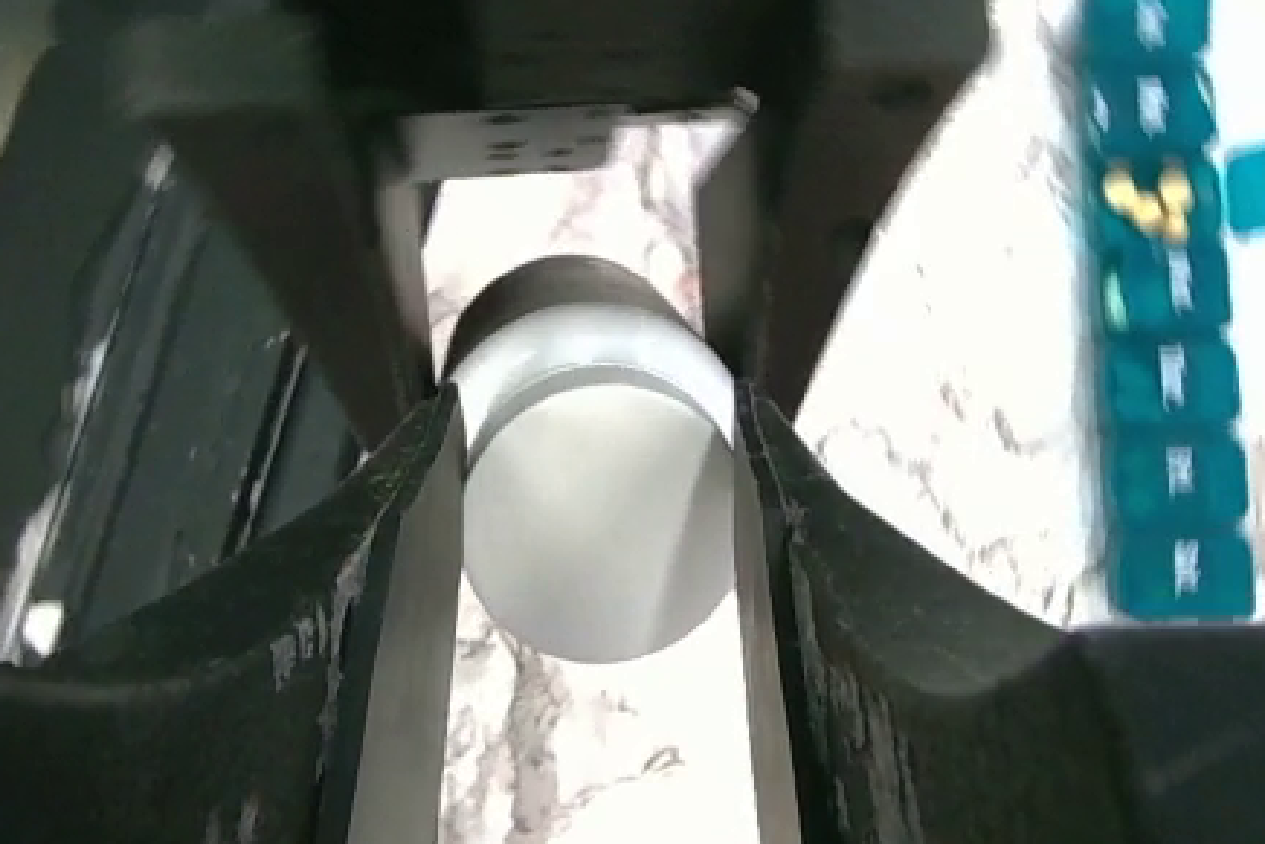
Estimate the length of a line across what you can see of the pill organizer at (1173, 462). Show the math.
Real size ≈ 4.0 cm
Edge pixels: (1091, 302), (1230, 293)
Size in the image = √((1230 − 1091)² + (302 − 293)²) = 139 px
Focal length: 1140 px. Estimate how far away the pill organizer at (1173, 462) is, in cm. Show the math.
Distance from the camera = focal length × real size / size in the image = 1140 × 4.0 / 139 = 32.8 cm
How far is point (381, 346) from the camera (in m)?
0.163
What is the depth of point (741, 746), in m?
0.360
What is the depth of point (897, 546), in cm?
9.4
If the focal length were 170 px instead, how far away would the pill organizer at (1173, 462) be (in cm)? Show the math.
Distance from the camera = focal length × real size / size in the image = 170 × 4.0 / 139 = 4.9 cm
